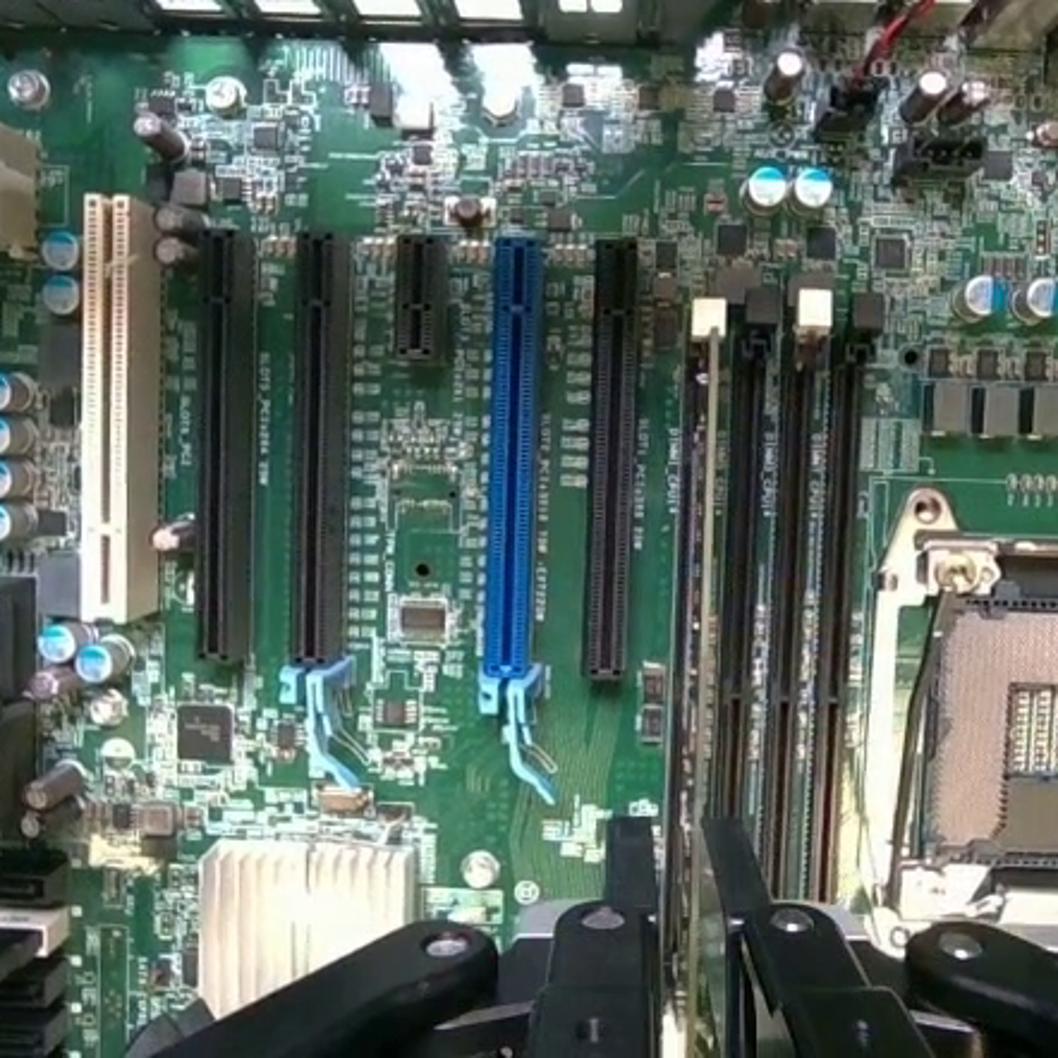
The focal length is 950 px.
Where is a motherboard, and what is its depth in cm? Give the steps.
Pixel: (518, 446)
Edges: (671, 54), (679, 925)
Apparent span = √((679 - 671)² + (925 - 54)²) = 871 px
Physical span ≈ 18.6 cm
Distance from the camera = focal length · physical span / apparent span = 950 · 18.6 / 871 = 20.3 cm
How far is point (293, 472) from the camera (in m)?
0.199
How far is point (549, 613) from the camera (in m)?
0.205
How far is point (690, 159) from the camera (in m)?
0.199
